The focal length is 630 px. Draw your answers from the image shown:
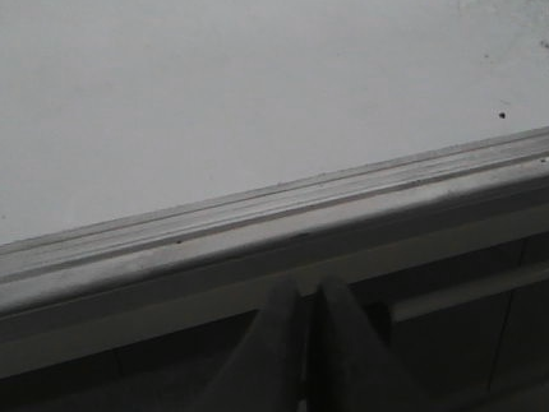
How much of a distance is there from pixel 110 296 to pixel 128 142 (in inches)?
1.87

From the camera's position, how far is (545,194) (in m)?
0.231

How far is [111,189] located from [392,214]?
91 mm

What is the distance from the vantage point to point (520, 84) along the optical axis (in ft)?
0.750

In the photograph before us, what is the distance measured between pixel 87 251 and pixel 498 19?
0.166 meters

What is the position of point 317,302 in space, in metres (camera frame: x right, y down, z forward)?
(0.007, 0.015, 0.103)

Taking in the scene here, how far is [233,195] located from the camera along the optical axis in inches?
8.12

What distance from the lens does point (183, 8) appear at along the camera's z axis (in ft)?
0.673

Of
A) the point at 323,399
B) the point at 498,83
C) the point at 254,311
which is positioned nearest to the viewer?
the point at 323,399

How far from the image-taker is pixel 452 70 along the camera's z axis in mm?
224

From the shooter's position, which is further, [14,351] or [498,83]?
[498,83]

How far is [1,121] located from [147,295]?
0.068m

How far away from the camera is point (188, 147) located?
205 millimetres

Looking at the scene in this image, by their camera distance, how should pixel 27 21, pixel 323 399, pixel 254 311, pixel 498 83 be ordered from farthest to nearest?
pixel 254 311, pixel 498 83, pixel 27 21, pixel 323 399

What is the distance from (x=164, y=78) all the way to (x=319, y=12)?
5.9 cm

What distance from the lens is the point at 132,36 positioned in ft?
0.662

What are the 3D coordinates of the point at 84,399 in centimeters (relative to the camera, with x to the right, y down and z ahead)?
(-8.2, 8.3, 29.1)

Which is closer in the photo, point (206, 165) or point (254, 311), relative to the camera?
point (206, 165)

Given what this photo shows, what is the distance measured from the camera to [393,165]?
0.216 m

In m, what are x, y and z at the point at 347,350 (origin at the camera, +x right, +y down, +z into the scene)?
(0.010, 0.019, 0.088)

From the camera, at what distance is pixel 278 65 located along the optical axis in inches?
8.32

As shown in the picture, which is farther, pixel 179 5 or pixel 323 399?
pixel 179 5

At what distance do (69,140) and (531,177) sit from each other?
158 millimetres
